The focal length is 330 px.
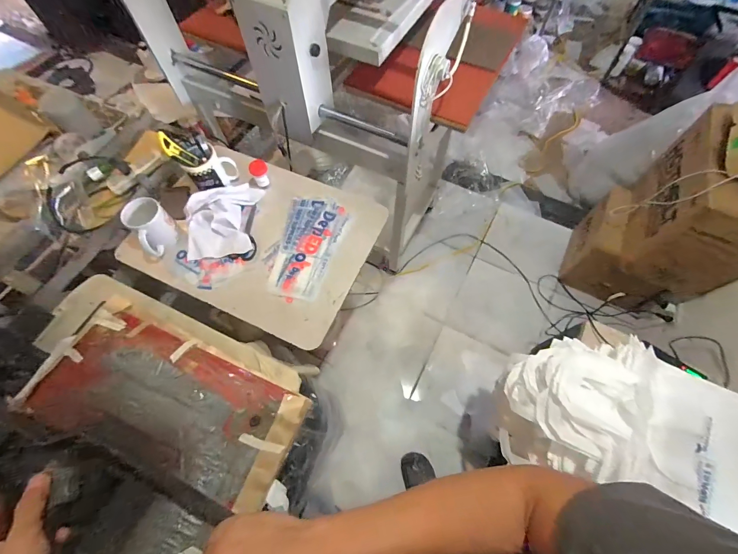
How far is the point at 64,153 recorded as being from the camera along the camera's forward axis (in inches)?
34.05

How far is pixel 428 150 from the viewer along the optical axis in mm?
1409

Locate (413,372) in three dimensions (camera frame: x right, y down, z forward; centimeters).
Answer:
(19.0, 40.3, 140.4)

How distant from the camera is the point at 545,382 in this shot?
0.780m

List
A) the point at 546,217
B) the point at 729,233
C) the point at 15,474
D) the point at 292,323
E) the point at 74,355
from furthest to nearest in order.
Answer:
the point at 546,217 > the point at 729,233 > the point at 292,323 > the point at 74,355 > the point at 15,474

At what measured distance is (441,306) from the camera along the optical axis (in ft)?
4.910

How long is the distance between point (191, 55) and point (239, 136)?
363 mm

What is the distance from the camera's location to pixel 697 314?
1280 mm

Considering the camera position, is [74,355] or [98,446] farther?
[74,355]

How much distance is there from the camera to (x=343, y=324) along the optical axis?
1.425 meters

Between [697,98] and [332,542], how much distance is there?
1.970m

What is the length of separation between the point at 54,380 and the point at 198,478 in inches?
10.27

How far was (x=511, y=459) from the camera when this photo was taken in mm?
835

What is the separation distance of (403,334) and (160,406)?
1077mm

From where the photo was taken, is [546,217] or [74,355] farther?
[546,217]

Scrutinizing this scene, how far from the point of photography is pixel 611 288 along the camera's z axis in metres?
1.453

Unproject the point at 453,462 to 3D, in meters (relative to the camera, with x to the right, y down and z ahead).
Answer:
(0.320, 0.707, 1.259)

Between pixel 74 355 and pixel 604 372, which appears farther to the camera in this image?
pixel 604 372

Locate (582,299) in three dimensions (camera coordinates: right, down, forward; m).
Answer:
(1.012, 0.105, 1.565)

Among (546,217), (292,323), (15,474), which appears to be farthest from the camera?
(546,217)

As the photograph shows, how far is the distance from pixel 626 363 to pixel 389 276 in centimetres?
100.1

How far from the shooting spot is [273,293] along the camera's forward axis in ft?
2.426

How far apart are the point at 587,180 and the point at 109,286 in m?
2.110
